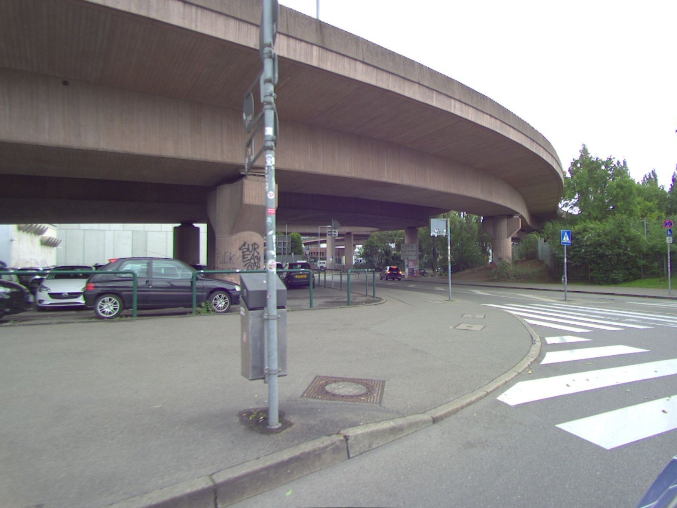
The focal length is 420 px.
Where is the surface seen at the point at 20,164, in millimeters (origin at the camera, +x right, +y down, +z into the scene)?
(-10477, -2849, 14095)

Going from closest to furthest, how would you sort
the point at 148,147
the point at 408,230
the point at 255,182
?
1. the point at 148,147
2. the point at 255,182
3. the point at 408,230

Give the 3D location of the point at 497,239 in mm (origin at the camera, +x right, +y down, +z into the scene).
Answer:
(16398, -1404, 42799)

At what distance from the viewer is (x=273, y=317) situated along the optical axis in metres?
9.13

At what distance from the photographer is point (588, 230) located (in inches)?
1233

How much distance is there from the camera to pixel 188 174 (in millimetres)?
16973

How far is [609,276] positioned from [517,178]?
10.4 m

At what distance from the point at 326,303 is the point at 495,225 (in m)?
35.0

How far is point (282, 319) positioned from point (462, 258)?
5671 centimetres

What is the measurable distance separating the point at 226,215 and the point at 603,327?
43.6 ft

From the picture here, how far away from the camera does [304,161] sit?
17562 millimetres

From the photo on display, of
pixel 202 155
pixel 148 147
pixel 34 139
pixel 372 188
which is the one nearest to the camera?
pixel 34 139

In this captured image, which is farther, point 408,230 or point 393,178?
point 408,230

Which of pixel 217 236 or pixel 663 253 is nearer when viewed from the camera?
pixel 217 236

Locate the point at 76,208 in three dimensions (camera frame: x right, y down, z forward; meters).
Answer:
(-15.22, -2.55, 24.86)

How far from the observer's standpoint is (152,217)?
99.4ft

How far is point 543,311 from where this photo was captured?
1201 cm

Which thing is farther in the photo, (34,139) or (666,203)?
(666,203)

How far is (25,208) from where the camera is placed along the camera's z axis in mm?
23963

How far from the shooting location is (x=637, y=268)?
28.3 metres

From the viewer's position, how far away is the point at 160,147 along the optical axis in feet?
46.5

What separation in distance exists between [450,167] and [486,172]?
20.0ft

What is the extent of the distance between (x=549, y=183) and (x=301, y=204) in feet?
79.7
